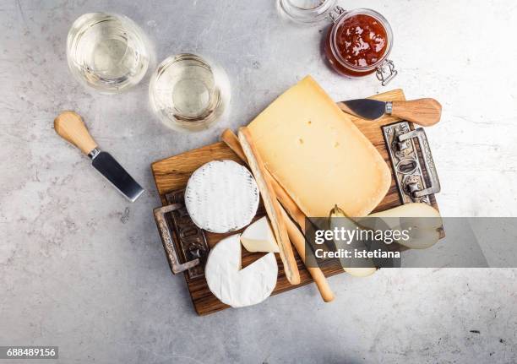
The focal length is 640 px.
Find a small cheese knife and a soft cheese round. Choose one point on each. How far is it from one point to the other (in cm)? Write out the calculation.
Small cheese knife: at (396, 110), depth ≈ 87.3 cm
Soft cheese round: at (221, 196), depth ≈ 82.3 cm
Gap across the image ≈ 26.2 cm
Depth gap = 87.3 − 82.3 = 5.0 cm
Straight-line distance = √(gap across the image² + depth gap²) = √(26.2² + 5.0²) = 26.7 cm
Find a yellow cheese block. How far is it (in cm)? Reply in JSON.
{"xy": [319, 154], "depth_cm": 86.9}
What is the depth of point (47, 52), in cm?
87.6
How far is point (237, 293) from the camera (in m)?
0.832
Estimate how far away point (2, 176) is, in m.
0.874
